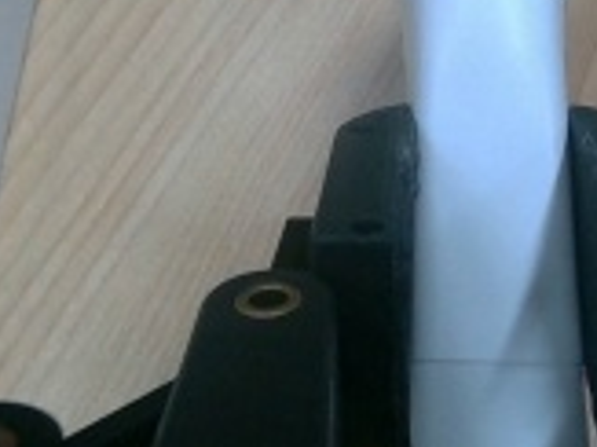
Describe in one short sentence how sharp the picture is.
The picture is soft and slightly blurry, with little fine detail.

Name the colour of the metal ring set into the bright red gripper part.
Brass-coloured, but the gripper part is black, not red.

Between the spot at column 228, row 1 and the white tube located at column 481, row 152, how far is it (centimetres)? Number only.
9.3

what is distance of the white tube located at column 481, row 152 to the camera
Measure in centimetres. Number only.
8.8

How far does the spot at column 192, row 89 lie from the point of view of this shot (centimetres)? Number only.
15.8

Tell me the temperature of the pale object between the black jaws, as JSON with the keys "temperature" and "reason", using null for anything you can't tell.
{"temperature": null, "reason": "A photo can't show how warm or cold the object is."}

